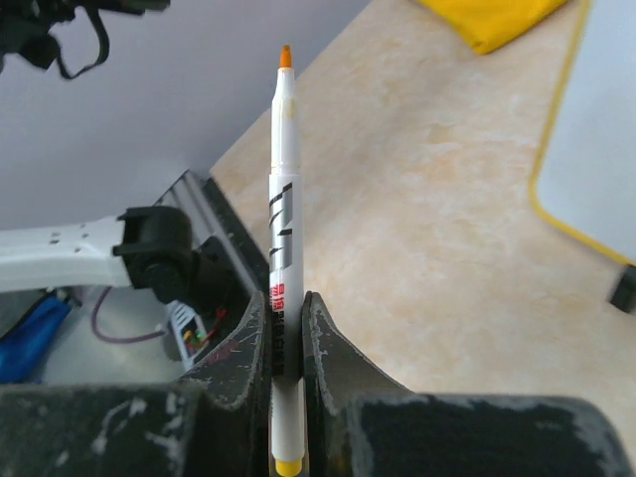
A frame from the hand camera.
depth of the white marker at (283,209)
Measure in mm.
approximately 124 mm

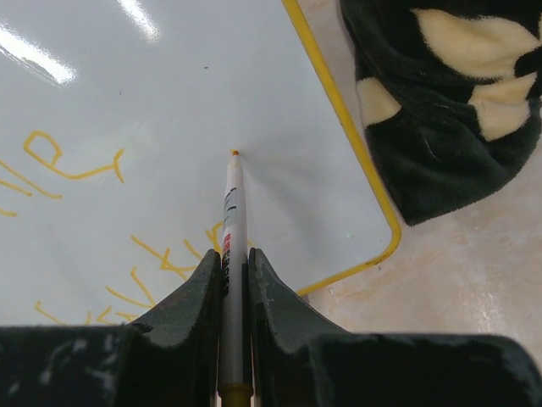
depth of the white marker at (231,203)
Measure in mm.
approximately 168 mm

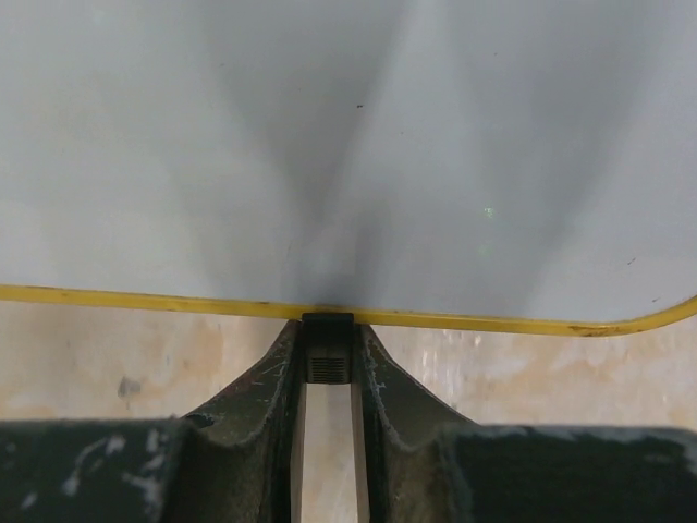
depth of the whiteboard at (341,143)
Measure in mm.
approximately 81 mm

